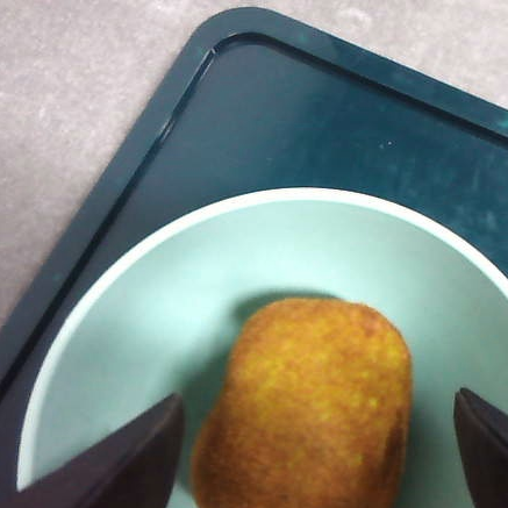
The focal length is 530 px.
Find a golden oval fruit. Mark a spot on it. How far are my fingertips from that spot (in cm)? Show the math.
Where the fingertips would meet: at (325, 406), depth ~ 12.3 cm
Golden oval fruit: at (303, 424), depth ~ 12.6 cm
Ahead = object depth - fingertip depth = 12.6 - 12.3 = 0.3 cm
Right of the fingertips ~ -0.5 cm
Down from the fingertips ~ 0.5 cm
Straight-line distance = sqrt(ahead**2 + right**2 + down**2) = sqrt(0.3**2 + (-0.5)**2 + 0.5**2) = 0.8 cm
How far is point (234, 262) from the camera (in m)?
0.15
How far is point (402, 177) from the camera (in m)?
0.20
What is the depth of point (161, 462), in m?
0.11
